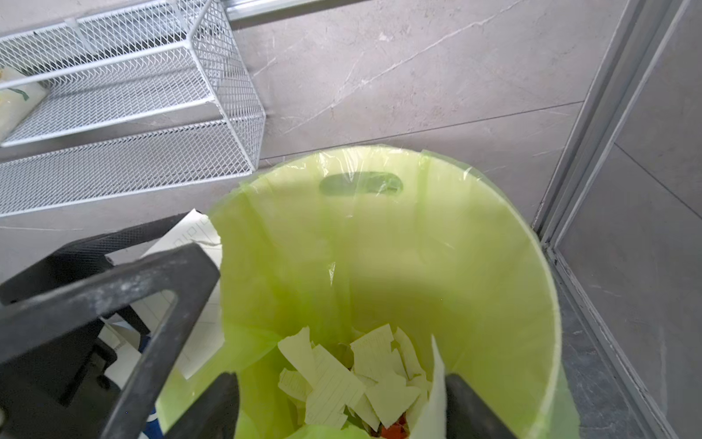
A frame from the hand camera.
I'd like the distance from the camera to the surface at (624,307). About 43.3 cm
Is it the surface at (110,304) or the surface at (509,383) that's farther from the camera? The surface at (509,383)
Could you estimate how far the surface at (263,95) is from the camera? About 36.5 cm
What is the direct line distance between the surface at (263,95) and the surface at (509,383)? About 36.2 cm
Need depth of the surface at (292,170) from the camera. About 28.0 cm
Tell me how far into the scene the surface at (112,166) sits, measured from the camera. About 36.4 cm
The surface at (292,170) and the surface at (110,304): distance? About 20.7 cm
